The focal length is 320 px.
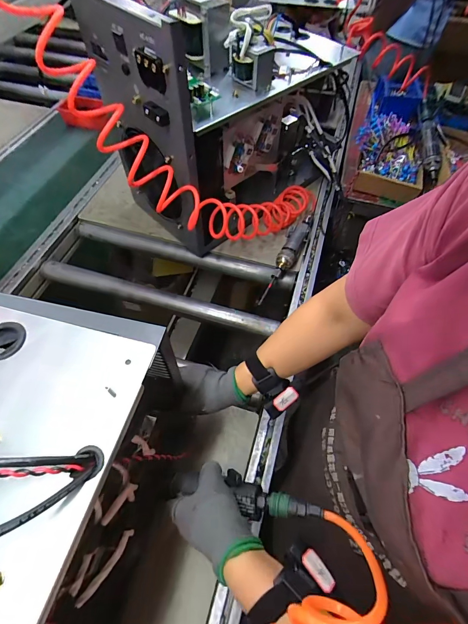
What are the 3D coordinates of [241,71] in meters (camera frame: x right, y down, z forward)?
(0.014, -0.436, 0.571)

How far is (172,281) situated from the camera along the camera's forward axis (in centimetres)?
121.1

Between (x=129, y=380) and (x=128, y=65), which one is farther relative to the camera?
(x=128, y=65)

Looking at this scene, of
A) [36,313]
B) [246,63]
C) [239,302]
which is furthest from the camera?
[239,302]

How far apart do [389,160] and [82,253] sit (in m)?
0.989

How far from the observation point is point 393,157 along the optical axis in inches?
33.16

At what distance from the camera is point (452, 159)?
2.842 ft

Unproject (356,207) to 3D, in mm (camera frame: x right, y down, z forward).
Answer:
(327, -280, 844)

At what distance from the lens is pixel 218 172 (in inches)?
28.08

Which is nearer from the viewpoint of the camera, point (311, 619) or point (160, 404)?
point (311, 619)

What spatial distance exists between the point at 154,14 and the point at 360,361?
502 millimetres

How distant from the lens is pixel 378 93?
0.958 meters

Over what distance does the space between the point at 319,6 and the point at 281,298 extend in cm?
86.5

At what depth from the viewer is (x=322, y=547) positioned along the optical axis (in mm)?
515

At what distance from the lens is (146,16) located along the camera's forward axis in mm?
413

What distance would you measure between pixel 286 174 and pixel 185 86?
48.2cm

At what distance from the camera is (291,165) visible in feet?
2.873

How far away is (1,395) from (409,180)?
3.154 feet

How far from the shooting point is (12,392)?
28.9 centimetres

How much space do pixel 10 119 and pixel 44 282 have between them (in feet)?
2.427

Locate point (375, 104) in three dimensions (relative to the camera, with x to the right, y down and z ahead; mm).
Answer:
(422, -619, 940)

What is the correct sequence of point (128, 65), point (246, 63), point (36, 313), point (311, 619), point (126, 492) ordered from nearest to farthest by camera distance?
1. point (311, 619)
2. point (36, 313)
3. point (126, 492)
4. point (128, 65)
5. point (246, 63)

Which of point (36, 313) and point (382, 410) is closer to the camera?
point (382, 410)
